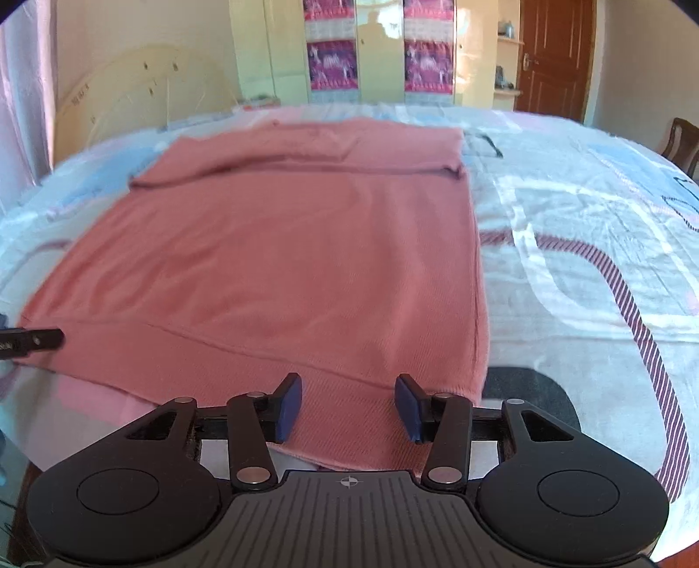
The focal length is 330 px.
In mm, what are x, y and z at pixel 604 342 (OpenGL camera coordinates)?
(185, -29, -182)

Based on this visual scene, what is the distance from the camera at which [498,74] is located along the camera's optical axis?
217.1 centimetres

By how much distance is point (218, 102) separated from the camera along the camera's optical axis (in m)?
1.95

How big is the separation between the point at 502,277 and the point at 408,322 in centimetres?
9.4

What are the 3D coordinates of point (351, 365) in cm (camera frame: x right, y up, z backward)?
(0.0, -3.5, -18.0)

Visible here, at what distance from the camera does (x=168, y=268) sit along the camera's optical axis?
0.25 m

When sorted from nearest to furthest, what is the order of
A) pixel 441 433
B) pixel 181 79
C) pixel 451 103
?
pixel 441 433 < pixel 181 79 < pixel 451 103

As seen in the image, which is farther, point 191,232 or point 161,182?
point 161,182

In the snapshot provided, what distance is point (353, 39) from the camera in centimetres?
192.1

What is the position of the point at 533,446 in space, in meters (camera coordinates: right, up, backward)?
(0.042, -0.033, -0.061)

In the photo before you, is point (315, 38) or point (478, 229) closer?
point (478, 229)

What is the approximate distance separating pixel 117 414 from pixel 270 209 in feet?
0.78

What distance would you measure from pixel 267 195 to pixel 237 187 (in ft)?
0.18

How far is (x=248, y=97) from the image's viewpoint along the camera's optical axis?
2309mm

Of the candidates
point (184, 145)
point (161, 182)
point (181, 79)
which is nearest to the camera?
point (161, 182)

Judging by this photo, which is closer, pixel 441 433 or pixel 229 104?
pixel 441 433

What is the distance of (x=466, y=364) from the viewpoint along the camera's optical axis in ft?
0.58

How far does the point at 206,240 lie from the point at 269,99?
260.3 cm

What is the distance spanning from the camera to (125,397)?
170 millimetres

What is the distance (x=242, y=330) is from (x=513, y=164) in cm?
41.2

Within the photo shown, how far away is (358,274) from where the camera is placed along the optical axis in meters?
0.24

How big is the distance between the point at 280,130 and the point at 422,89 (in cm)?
227.7

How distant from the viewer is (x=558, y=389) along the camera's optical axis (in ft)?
0.53
